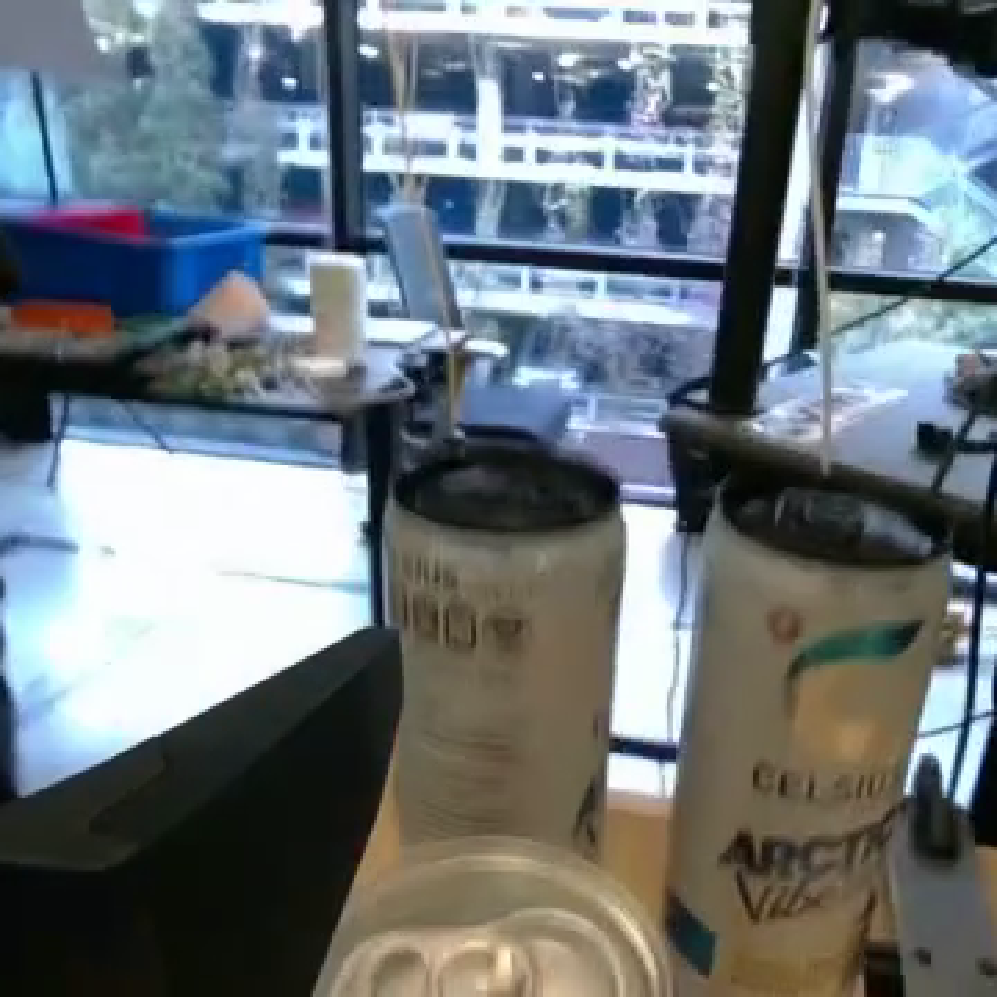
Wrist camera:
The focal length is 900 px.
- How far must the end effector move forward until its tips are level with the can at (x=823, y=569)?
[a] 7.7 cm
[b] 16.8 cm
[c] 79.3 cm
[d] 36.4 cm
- [a]
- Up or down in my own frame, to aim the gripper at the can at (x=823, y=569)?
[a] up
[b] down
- [b]
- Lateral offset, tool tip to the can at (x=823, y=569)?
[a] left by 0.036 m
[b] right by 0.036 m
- [b]
